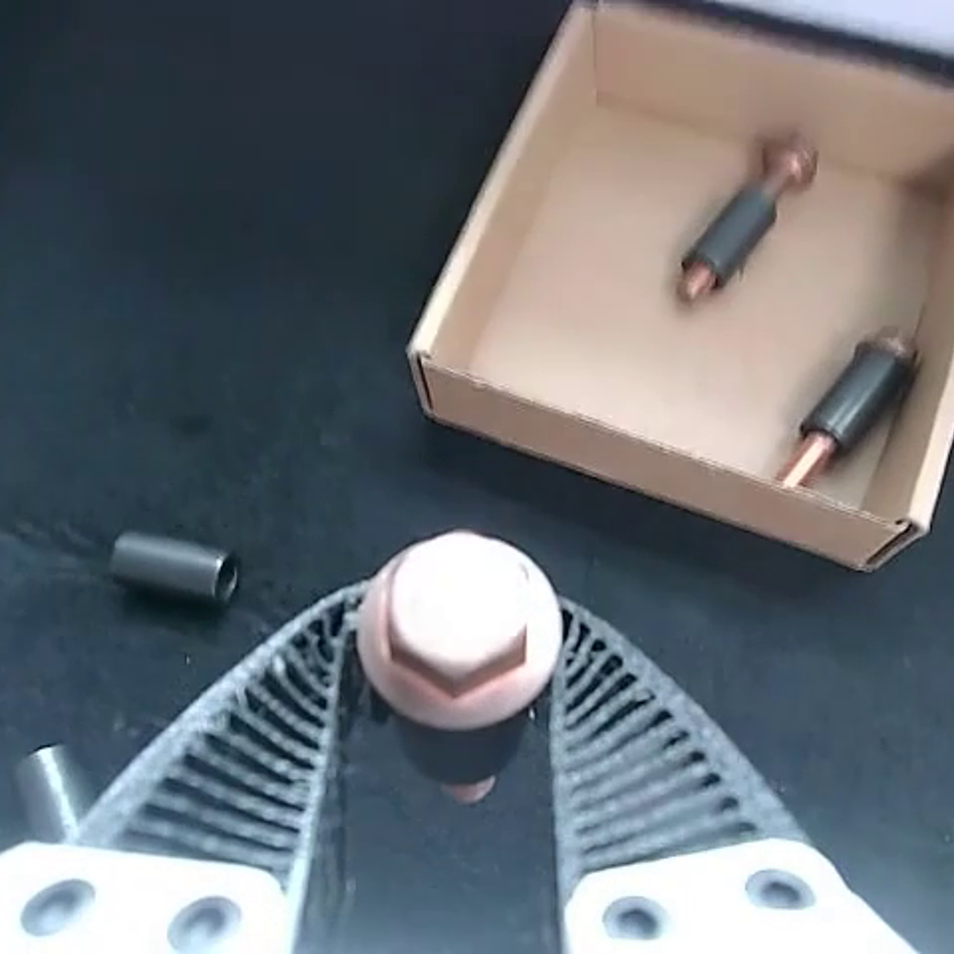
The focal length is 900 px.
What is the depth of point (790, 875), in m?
0.076
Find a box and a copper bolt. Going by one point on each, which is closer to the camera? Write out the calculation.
Box: pixel (646, 448), depth ≈ 25.6 cm
Copper bolt: pixel (454, 636), depth ≈ 10.6 cm
Depths: 10.6 < 25.6
Closer: copper bolt
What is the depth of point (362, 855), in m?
0.260
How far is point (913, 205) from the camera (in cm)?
32.2
